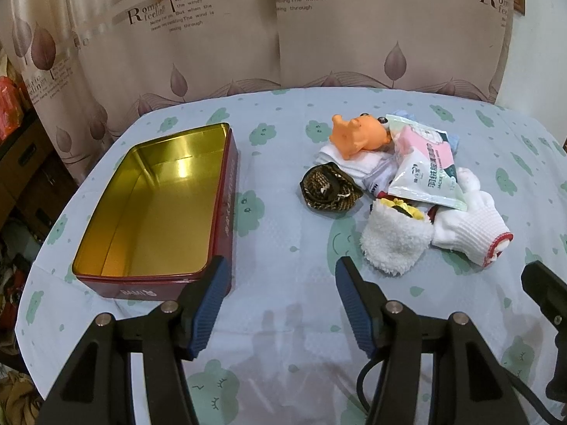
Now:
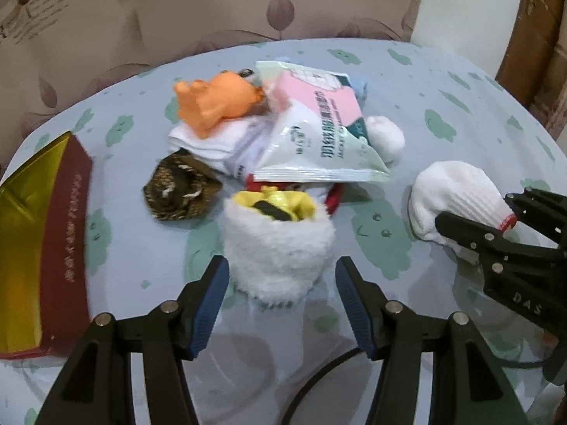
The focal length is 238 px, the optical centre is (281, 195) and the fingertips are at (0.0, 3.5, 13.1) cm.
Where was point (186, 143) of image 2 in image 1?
[334, 160]
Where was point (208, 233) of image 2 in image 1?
[346, 224]
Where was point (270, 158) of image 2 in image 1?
[398, 182]
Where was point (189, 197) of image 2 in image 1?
[341, 196]
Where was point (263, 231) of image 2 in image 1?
[399, 221]
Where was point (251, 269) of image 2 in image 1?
[382, 246]
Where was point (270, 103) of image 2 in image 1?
[396, 147]
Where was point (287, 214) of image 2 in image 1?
[411, 215]
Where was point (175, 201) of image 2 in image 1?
[328, 197]
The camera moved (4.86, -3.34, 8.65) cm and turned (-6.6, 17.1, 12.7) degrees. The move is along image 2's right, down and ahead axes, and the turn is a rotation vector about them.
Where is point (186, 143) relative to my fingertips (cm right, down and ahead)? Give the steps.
Match in image 1: (334, 160)
Lens distortion: too large to triangulate
Depth by eye ~ 19.6 cm
Right of the camera ~ -8.4 cm
Down from the camera ~ -4.7 cm
From the fingertips = (right, down, depth) - fingertips = (-8.4, -4.7, 19.6) - (0.0, 3.5, 13.1) = (-8.4, -8.2, 6.5) cm
Between the fingers? no
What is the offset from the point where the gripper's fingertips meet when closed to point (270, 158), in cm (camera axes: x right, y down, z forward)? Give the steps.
Match in image 1: (398, 182)
Lens distortion: too large to triangulate
Depth by eye ~ 14.6 cm
Right of the camera = (x - centre x) * depth / focal length = (270 - 281) * 14.6 / 238 = -0.7 cm
Down from the camera = (y - centre y) * depth / focal length = (158 - 195) * 14.6 / 238 = -2.3 cm
From the fingertips = (right, down, depth) - fingertips = (-0.7, -2.3, 14.6) - (0.0, 3.5, 13.1) = (-0.7, -5.8, 1.5) cm
Between the fingers? no
